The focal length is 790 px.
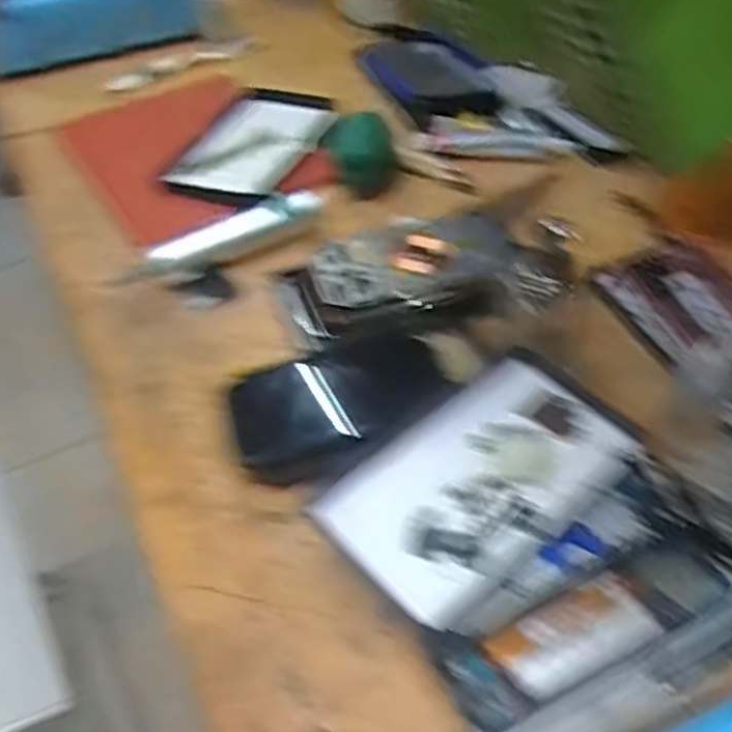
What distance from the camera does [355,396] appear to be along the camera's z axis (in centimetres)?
59.2

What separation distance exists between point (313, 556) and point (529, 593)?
129 mm

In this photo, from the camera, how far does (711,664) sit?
0.402 metres

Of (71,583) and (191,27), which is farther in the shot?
(71,583)

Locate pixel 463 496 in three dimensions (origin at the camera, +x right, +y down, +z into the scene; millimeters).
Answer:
(55, 73, 444)

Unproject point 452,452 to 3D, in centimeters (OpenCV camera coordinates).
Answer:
(5.1, 5.0, 46.0)

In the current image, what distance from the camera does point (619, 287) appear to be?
23.15 inches

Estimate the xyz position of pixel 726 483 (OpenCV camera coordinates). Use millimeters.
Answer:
(189, 62, 409)

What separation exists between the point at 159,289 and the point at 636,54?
45.5 cm

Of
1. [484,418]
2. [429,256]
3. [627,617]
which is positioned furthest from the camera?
[429,256]

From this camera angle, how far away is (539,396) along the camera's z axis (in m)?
0.491

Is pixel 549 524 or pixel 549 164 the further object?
pixel 549 164

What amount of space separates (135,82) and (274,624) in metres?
0.610

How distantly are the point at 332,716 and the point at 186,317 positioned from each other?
1.062 ft

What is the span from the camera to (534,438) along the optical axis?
1.495 ft

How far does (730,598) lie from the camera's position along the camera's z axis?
0.413 m

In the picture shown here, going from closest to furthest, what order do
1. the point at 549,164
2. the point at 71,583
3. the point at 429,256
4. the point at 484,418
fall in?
the point at 484,418 → the point at 429,256 → the point at 549,164 → the point at 71,583

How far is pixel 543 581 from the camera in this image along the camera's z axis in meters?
0.409

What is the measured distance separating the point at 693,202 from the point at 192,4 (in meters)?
0.589

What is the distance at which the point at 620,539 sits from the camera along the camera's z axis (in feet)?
1.387

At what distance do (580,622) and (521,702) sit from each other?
0.051m

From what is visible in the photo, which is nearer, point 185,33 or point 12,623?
point 12,623

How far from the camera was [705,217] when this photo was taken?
69.1cm
